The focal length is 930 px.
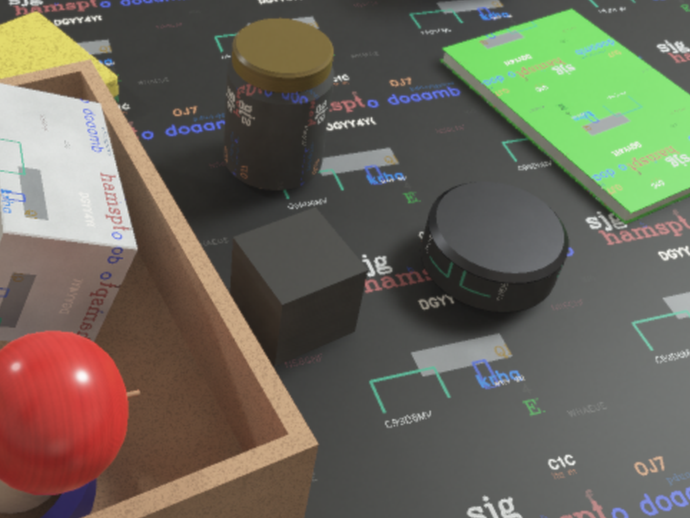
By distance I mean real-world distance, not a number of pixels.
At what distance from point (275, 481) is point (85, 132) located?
0.219 metres

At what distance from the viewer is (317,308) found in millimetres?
505

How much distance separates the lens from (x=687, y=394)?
0.547 meters

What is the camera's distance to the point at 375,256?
1.932ft

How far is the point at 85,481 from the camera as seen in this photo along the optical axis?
381 mm

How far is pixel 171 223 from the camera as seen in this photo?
1.583 feet

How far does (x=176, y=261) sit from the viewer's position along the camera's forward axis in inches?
19.24

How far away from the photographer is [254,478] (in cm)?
39.9

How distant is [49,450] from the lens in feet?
1.181

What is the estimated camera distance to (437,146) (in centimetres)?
66.9

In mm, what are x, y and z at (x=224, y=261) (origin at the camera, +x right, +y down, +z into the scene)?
(-74, 1, 570)

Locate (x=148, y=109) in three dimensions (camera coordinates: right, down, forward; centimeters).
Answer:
(-14.1, -10.7, 65.9)

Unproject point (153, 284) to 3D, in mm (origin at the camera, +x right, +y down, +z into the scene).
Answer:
(-113, 15, 547)
